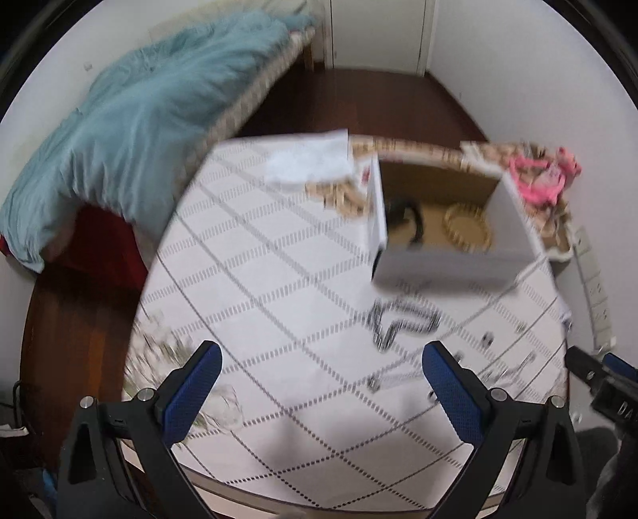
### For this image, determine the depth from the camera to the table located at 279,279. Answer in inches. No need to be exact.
10 in

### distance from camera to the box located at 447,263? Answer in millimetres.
207 mm

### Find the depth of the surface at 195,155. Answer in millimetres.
390 mm

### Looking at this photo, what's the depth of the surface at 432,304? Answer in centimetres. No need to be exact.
24 cm

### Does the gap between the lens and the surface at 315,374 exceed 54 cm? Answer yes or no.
no

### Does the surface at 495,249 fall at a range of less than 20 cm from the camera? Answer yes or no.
no

